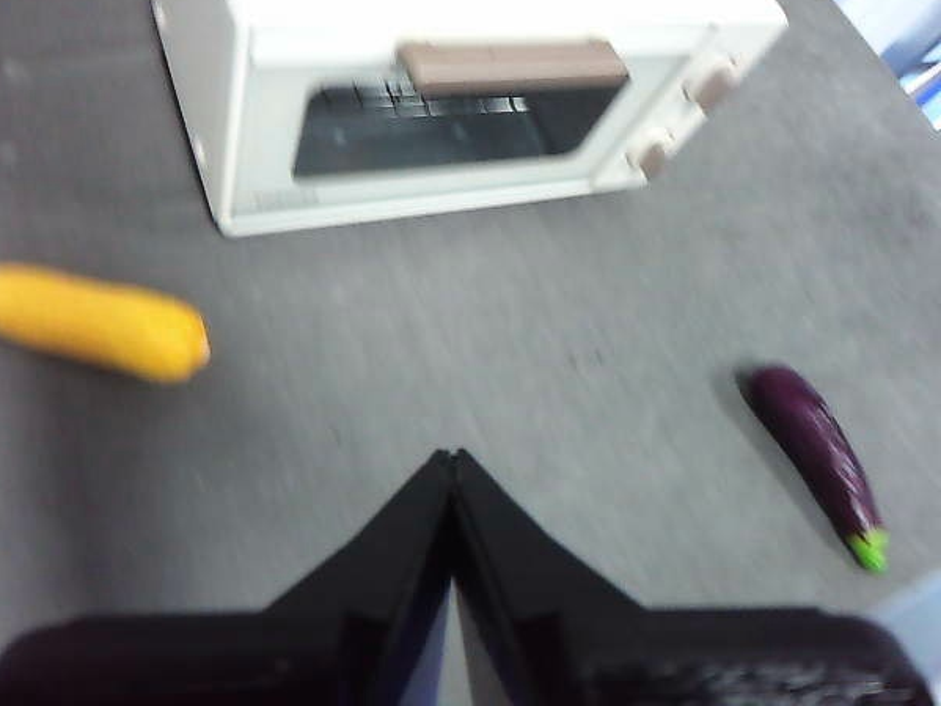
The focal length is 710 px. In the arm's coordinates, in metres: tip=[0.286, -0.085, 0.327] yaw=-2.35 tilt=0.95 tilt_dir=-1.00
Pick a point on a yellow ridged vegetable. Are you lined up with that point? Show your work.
Yellow ridged vegetable: at (132, 329)
Where the gripper would land, going straight down: (281, 689)
Offset right in the picture ≈ -0.109 m
Offset up in the picture ≈ 0.175 m
Picture right, in the arm's axes = (cos(yaw), sin(yaw)) = (cos(-2.35), sin(-2.35)) = (-0.703, -0.711)
Picture up, in the arm's axes = (-sin(yaw), cos(yaw)) = (0.711, -0.703)
Move = offset right × picture right + offset up × picture up = -0.109 × (-0.703, -0.711) + 0.175 × (0.711, -0.703) = (0.201, -0.046) m
New position = tip + move = (0.286, -0.085) + (0.201, -0.046) = (0.487, -0.131) m
Distance to move = √(0.201² + (-0.046)²) = 0.206 m
Lined up (within 0.02 m)? 0.206 ≥ 0.02, so no
